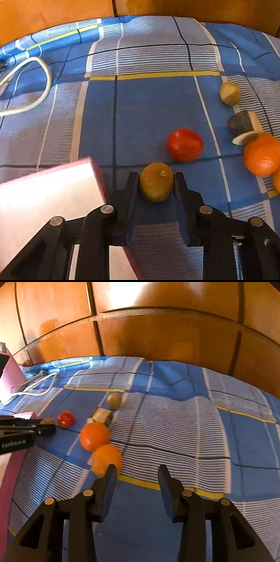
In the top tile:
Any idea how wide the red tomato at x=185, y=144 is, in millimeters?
about 31 millimeters
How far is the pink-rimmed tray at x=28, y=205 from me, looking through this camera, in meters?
about 0.111 meters
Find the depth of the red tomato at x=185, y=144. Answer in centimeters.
about 13.3 centimeters
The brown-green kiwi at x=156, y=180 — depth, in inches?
about 4.3 inches
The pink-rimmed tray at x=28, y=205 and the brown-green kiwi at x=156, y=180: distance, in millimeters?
about 121 millimeters
